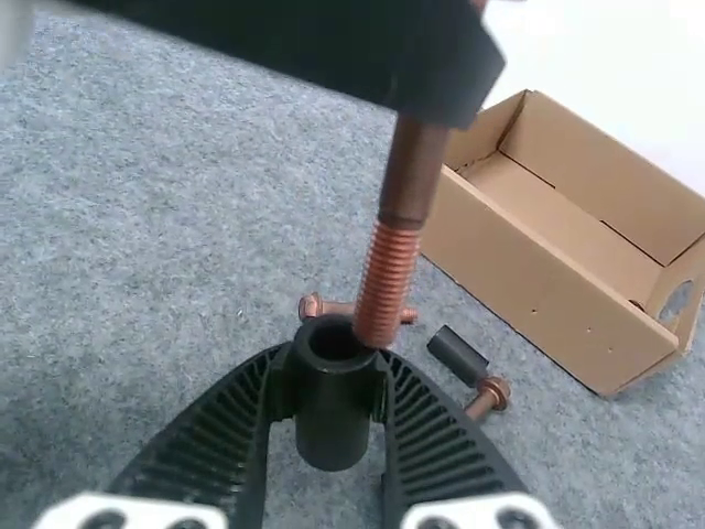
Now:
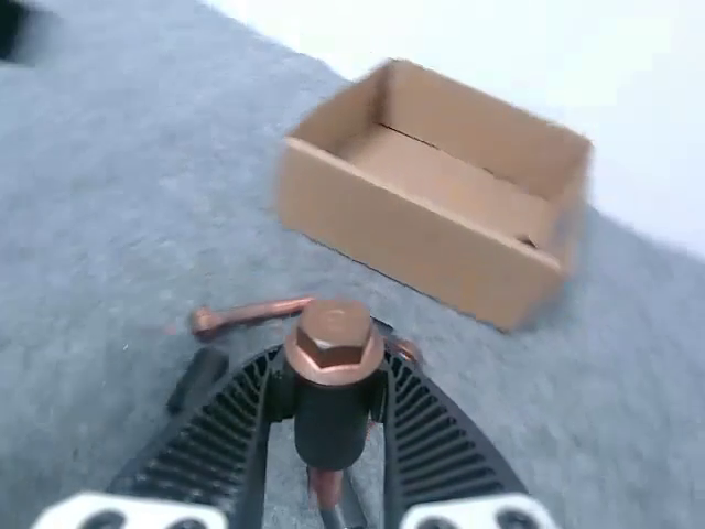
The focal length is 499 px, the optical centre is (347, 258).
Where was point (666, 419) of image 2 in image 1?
out of view
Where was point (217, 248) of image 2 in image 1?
[332, 241]
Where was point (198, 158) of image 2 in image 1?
[329, 151]
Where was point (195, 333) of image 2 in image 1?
[303, 317]
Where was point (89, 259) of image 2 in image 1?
[220, 224]
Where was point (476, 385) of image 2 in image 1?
[558, 439]
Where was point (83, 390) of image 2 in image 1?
[196, 343]
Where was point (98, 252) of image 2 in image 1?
[229, 220]
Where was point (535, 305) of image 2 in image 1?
[639, 376]
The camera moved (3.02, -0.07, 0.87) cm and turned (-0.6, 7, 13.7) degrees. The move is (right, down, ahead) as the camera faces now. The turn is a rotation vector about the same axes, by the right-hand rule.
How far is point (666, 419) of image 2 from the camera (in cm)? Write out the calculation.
Match in image 1: out of view, so can't triangulate
Estimated depth ≈ 30.8 cm
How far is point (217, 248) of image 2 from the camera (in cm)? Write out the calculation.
Match in image 1: (332, 241)
Lens distortion: small
Corrected for the turn = (332, 241) rotated by (0.6, -7, -13.7) degrees = (267, 247)
Disparity in x = 267 - 217 = 50 px
Pixels from centre = 267 - 347 = -80 px
Depth = (focal length · move right - pixels from centre · move ahead) / disparity = (499 · 3.02 - (-80) · 0.87) / 50 = (1506.98 - (-69.6)) / 50 = 1576.58 / 50 = 31.5 cm
